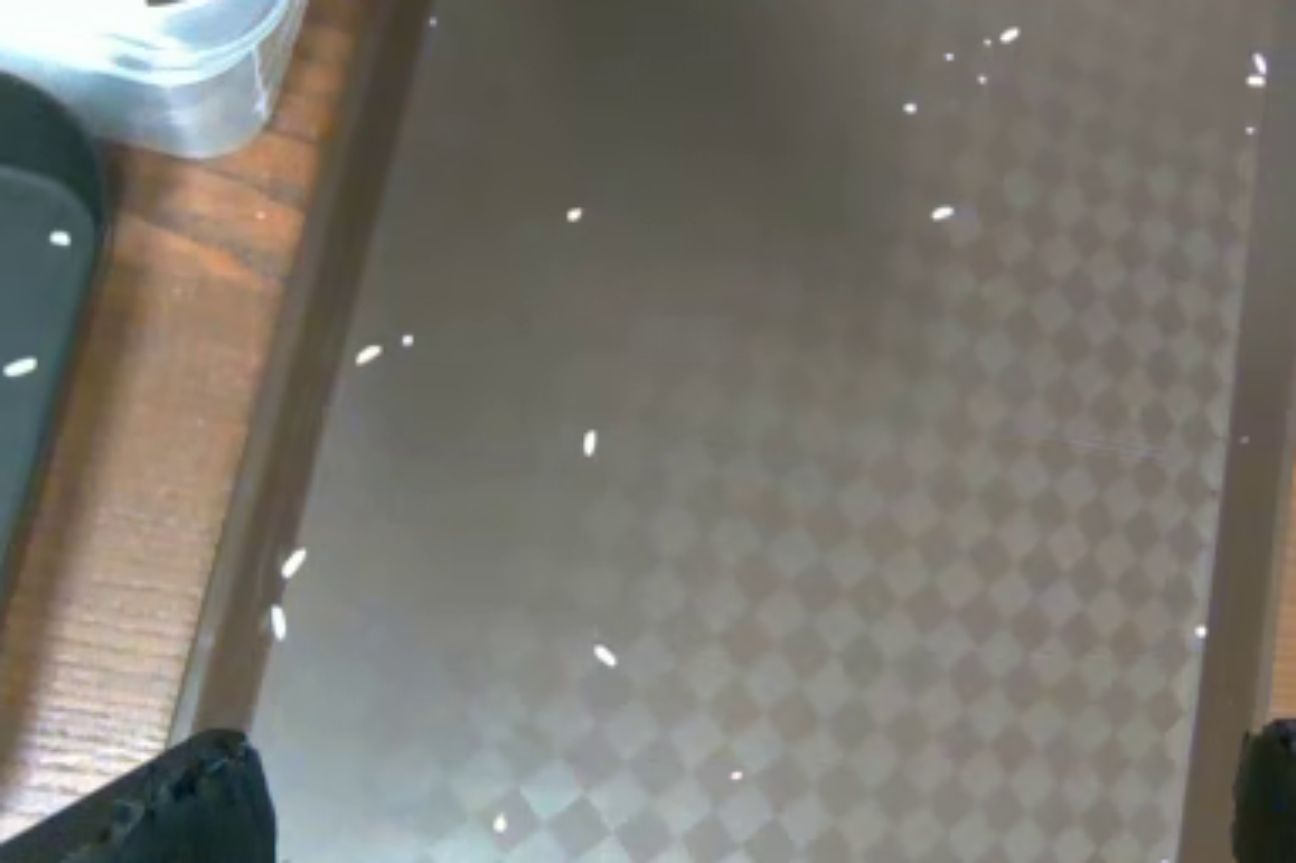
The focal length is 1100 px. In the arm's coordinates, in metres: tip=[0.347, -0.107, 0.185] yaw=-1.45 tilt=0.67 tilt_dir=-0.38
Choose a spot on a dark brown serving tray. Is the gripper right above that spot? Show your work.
Dark brown serving tray: at (753, 549)
Going straight down, the gripper lands at: (462, 619)
Offset right in the image ≈ 0.078 m
Offset up in the image ≈ 0.018 m
Image right, in the arm's axes = (cos(yaw), sin(yaw)) = (cos(-1.45), sin(-1.45)) = (0.121, -0.993)
Image up, in the arm's axes = (-sin(yaw), cos(yaw)) = (0.993, 0.121)
Move = offset right × image right + offset up × image up = 0.078 × (0.121, -0.993) + 0.018 × (0.993, 0.121) = (0.027, -0.075) m
Target = tip + move = (0.347, -0.107) + (0.027, -0.075) = (0.374, -0.182) m
Length of the move = √(0.027² + (-0.075)²) = 0.080 m
Lined up (within 0.02 m)? 0.080 ≥ 0.02, so no
